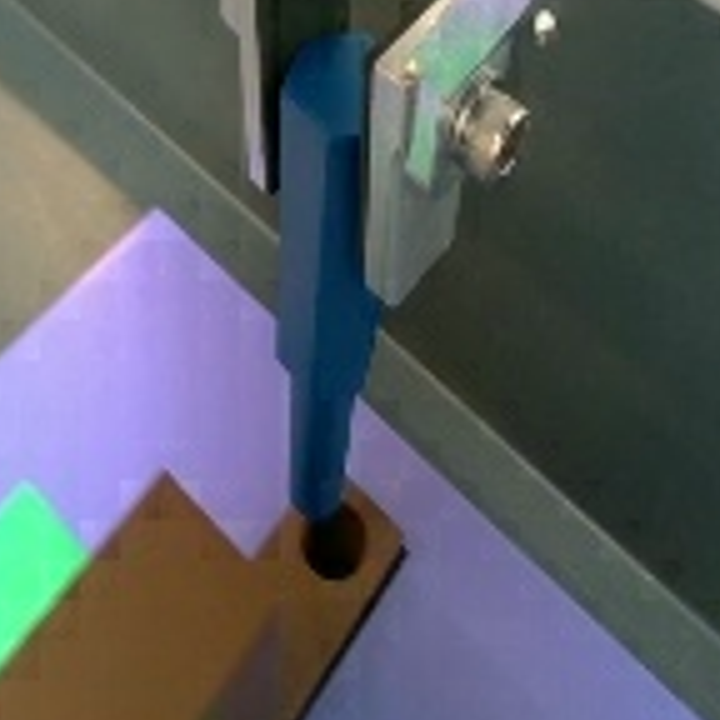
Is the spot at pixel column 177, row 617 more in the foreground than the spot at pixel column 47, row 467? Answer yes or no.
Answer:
yes
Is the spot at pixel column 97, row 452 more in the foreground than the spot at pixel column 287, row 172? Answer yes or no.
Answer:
no
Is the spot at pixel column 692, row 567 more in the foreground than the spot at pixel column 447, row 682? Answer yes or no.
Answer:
no
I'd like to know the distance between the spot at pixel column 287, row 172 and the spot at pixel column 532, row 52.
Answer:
Looks like 15.5 centimeters.
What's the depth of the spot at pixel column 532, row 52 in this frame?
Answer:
The camera is 26.8 centimeters from the spot at pixel column 532, row 52.
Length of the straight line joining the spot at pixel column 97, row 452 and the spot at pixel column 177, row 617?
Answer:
roughly 11.3 centimeters
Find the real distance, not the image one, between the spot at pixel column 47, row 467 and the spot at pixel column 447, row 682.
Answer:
Close to 12.7 centimeters.
